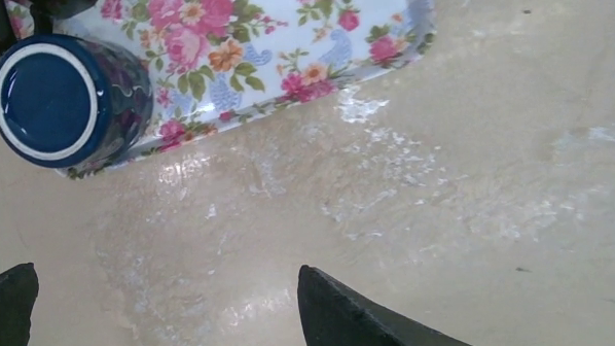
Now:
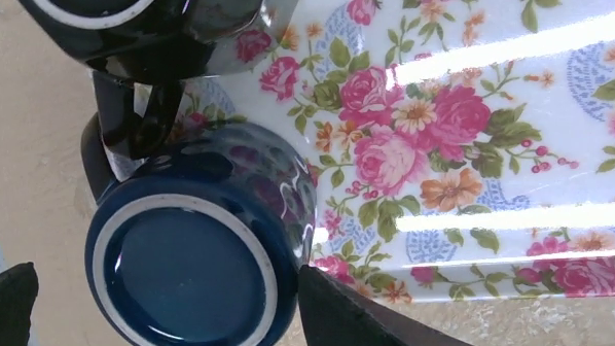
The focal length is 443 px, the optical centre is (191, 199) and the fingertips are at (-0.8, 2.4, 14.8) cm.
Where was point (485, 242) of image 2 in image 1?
[256, 86]
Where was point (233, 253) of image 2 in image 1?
[73, 78]
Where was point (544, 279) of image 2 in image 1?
[290, 98]
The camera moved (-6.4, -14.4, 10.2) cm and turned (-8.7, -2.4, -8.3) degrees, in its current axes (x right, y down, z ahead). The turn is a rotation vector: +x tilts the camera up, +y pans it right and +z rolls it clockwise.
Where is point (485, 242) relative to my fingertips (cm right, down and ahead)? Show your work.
Match in image 1: (256, 86)
Lens distortion: small
Corrected for the turn = (256, 86) rotated by (8.7, 2.4, 8.3) degrees = (301, 23)
Shift in y = 23 - 242 = -219 px
Pixels from centre = 23 - 199 = -176 px
Depth = (focal length * move down - pixels from centre * move ahead) / shift = (443 * (-14.4) - (-176) * 10.2) / (-219) = (-6379.2 - (-1795.2)) / (-219) = -4584 / (-219) = 20.9 cm
Right of the camera: about 14.1 cm
Down from the camera: about 2.0 cm
From the fingertips = (right, down, depth) - fingertips = (14.1, 2.0, 20.9) - (-0.8, 2.4, 14.8) = (14.9, -0.4, 6.1) cm
Between the fingers? no
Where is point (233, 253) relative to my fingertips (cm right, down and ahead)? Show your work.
Match in image 1: (73, 78)
Lens distortion: small
Corrected for the turn = (73, 78) rotated by (8.7, 2.4, 8.3) degrees = (111, -12)
Shift in y = -12 - 253 = -265 px
Pixels from centre = -12 - 199 = -211 px
Depth = (focal length * move down - pixels from centre * move ahead) / shift = (443 * (-14.4) - (-211) * 10.2) / (-265) = (-6379.2 - (-2152.2)) / (-265) = -4227 / (-265) = 16.0 cm
Right of the camera = (x - centre x) * depth / focal length = (233 - 191) * 16.0 / 443 = 1.5 cm
Down from the camera = (y - centre y) * depth / focal length = (253 - 199) * 16.0 / 443 = 2.0 cm
From the fingertips = (right, down, depth) - fingertips = (1.5, 2.0, 16.0) - (-0.8, 2.4, 14.8) = (2.3, -0.4, 1.2) cm
Between the fingers? maybe
